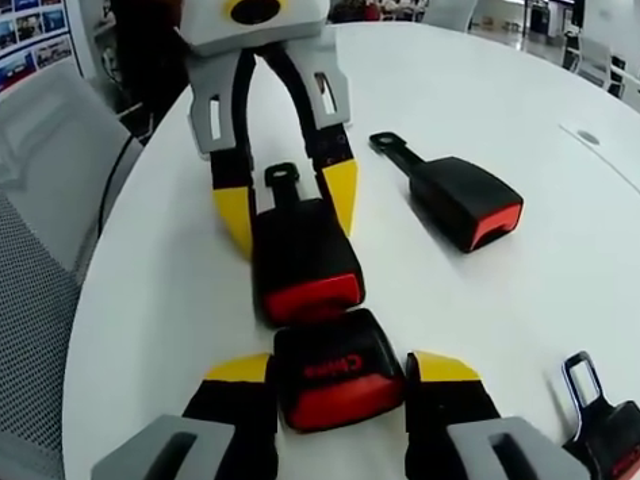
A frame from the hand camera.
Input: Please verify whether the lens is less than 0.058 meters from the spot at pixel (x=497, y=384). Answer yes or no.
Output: no
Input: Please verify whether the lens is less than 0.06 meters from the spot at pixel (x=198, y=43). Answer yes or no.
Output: no
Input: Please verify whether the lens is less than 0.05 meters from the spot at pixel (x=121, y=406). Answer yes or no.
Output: no
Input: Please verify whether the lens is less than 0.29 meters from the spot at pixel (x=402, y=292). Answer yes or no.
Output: yes
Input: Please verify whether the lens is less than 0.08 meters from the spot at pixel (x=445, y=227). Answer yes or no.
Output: no
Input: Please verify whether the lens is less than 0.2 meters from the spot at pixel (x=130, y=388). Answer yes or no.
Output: yes
